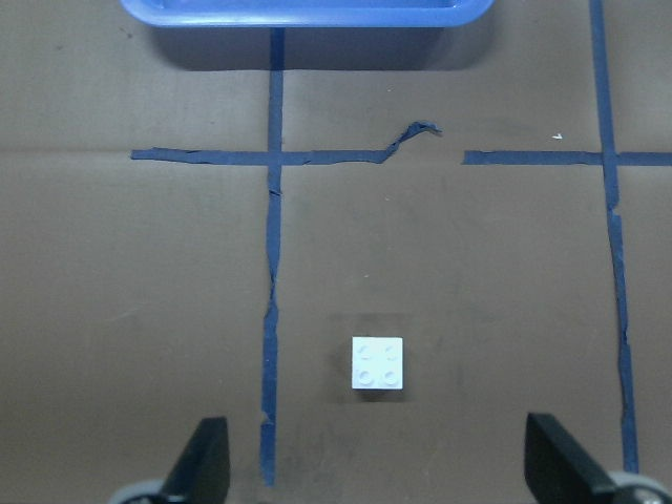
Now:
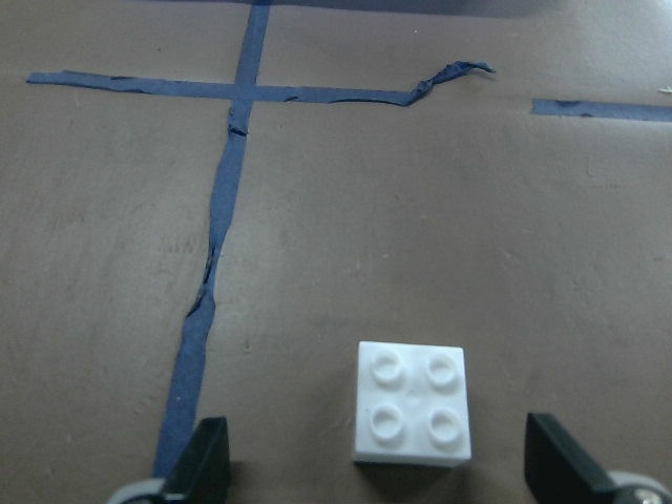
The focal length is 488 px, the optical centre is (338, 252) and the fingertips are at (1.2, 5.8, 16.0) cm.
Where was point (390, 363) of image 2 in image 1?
[366, 348]
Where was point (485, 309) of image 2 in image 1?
[419, 305]
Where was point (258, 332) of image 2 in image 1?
[302, 324]
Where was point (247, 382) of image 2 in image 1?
[299, 351]
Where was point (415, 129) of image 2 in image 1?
[386, 183]
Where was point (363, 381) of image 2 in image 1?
[355, 357]
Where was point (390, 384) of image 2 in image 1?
[367, 358]
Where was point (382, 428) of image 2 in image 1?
[363, 379]
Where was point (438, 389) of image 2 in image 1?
[389, 359]
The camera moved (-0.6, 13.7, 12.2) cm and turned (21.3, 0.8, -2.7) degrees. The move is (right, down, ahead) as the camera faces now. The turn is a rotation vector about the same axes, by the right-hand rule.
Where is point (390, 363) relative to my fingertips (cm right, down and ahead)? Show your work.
Same point in image 1: (366, 348)
Lens distortion: small
Without the rotation = (366, 348) rotated by (-21.3, -0.8, 2.7) degrees = (353, 563)
Shift in y = 563 - 363 = 200 px
Pixels from centre = 563 - 252 = 311 px
Depth = (focal length * move down - pixels from centre * move ahead) / shift = (488 * 13.7 - 311 * 12.2) / 200 = (6685.6 - 3794.2) / 200 = 2891.4 / 200 = 14.5 cm
Right of the camera = (x - centre x) * depth / focal length = (390 - 338) * 14.5 / 488 = 1.5 cm
Down from the camera = (y - centre y) * depth / focal length = (363 - 252) * 14.5 / 488 = 3.3 cm
Offset = (right, down, depth) - fingertips = (1.5, 3.3, 14.5) - (1.2, 5.8, 16.0) = (0.3, -2.5, -1.5) cm
Is that point where the fingertips would close? no
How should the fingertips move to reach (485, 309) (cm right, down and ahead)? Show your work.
Same point in image 1: (419, 305)
Lens distortion: small
Without the rotation = (419, 305) rotated by (-21.3, -0.8, 2.7) degrees = (414, 510)
Shift in y = 510 - 309 = 201 px
Pixels from centre = 510 - 252 = 258 px
Depth = (focal length * move down - pixels from centre * move ahead) / shift = (488 * 13.7 - 258 * 12.2) / 201 = (6685.6 - 3147.6) / 201 = 3538 / 201 = 17.6 cm
Right of the camera = (x - centre x) * depth / focal length = (485 - 338) * 17.6 / 488 = 5.3 cm
Down from the camera = (y - centre y) * depth / focal length = (309 - 252) * 17.6 / 488 = 2.1 cm
Offset = (right, down, depth) - fingertips = (5.3, 2.1, 17.6) - (1.2, 5.8, 16.0) = (4.1, -3.7, 1.6) cm
Is that point where the fingertips would close? no
